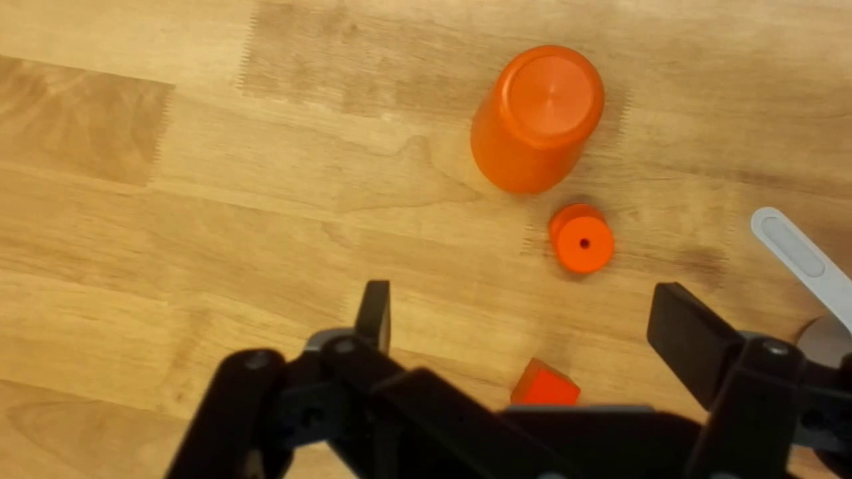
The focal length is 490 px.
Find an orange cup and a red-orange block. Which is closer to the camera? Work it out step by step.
Orange cup: pixel (536, 117), depth: about 25.2 cm
Red-orange block: pixel (546, 386), depth: about 29.3 cm
Comparison: 25.2 < 29.3
Closer: orange cup
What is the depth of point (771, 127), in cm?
32.7
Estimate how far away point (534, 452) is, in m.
0.074
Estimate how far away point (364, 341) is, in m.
0.117
